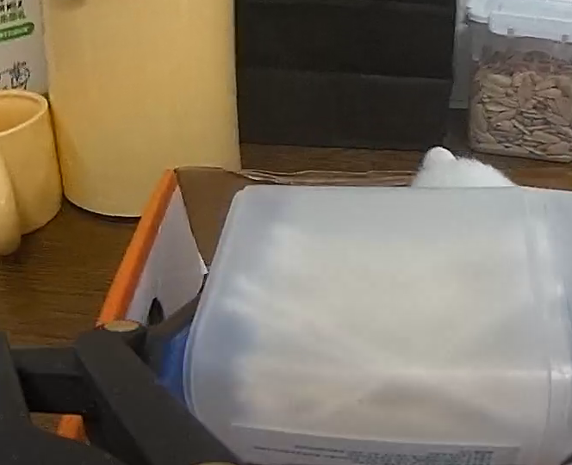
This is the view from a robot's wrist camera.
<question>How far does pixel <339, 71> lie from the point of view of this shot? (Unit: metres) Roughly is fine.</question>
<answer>It's 0.52 metres away.</answer>
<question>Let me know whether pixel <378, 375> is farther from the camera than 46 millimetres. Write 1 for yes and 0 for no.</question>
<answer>1</answer>
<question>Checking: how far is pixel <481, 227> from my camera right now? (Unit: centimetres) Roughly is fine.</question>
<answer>I'd estimate 13 centimetres.</answer>
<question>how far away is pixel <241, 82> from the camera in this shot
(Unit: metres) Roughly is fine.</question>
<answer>Maybe 0.53 metres.</answer>
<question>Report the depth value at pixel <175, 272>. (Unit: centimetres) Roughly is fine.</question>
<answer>Roughly 32 centimetres from the viewpoint.</answer>
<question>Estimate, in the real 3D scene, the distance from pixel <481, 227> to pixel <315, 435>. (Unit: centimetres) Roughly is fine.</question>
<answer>Close to 5 centimetres.</answer>
